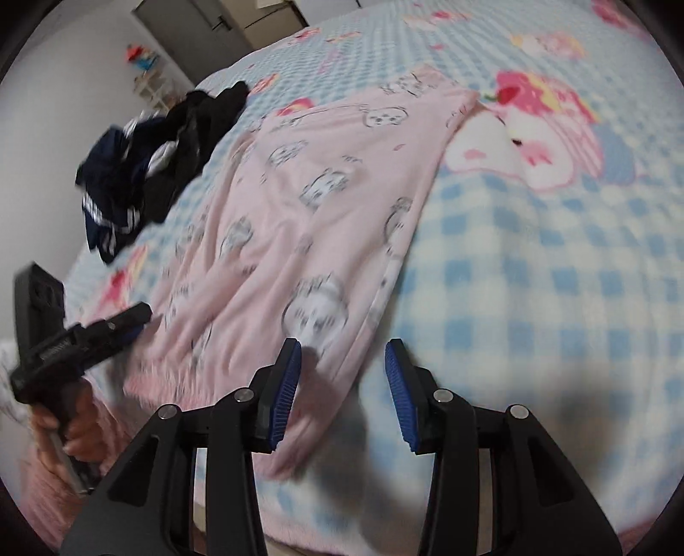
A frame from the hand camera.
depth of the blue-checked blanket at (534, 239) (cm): 10
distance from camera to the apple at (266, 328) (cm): Not in this picture.
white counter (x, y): Not in the image.
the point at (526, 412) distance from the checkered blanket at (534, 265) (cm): 7
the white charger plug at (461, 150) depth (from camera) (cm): Not in this picture.
